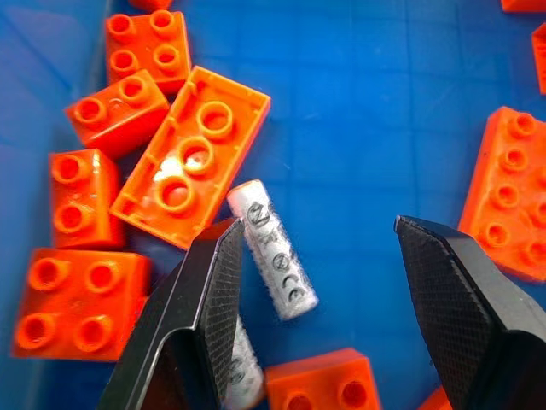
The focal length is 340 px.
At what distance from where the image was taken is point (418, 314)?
9.0cm

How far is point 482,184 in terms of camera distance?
121 millimetres

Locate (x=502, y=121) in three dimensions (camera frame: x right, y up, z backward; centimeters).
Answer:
(8.9, 3.2, -12.7)

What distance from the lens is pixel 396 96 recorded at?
142 mm

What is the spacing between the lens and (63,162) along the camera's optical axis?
106 millimetres

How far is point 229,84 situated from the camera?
4.73 inches

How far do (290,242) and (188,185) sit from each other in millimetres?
41

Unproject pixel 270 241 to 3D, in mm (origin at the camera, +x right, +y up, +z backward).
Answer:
(0, -12, -109)

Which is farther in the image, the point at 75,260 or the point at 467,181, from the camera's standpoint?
the point at 467,181

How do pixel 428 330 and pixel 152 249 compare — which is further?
pixel 152 249

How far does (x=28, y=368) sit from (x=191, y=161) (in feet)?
0.266

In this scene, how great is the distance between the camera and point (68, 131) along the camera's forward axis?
0.122m

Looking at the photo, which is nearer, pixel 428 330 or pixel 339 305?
pixel 428 330

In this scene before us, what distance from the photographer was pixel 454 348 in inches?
2.76

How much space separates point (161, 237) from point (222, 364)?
49 millimetres

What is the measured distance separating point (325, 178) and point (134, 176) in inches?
2.70

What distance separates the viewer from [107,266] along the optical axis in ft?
0.314

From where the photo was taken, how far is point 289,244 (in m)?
0.112

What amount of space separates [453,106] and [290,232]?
0.295ft

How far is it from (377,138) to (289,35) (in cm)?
5.9

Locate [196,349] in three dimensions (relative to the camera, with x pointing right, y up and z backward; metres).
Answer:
(-0.013, -0.026, -0.060)
